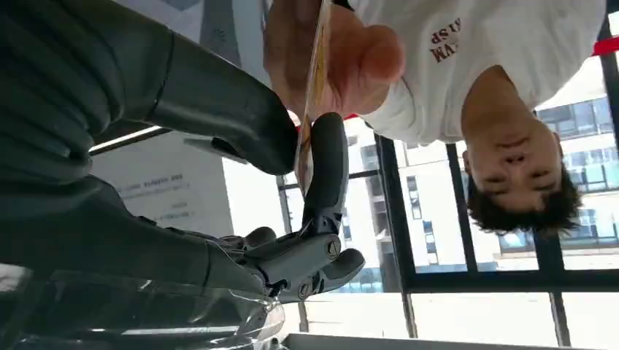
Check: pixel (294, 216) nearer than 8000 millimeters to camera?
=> yes
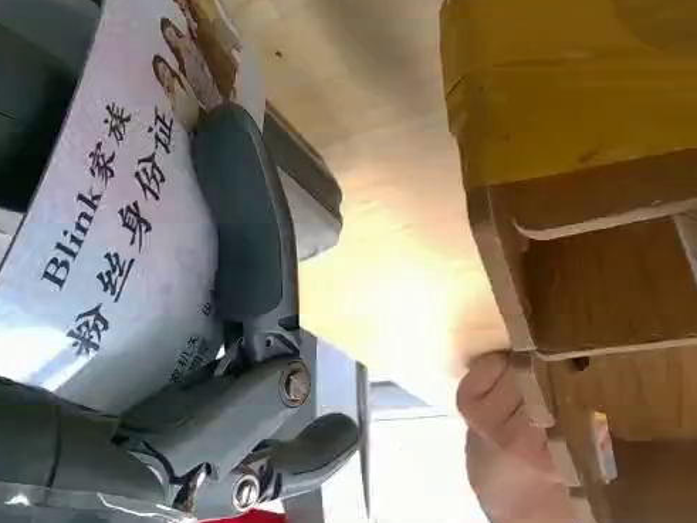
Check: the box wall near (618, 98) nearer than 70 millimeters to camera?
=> no
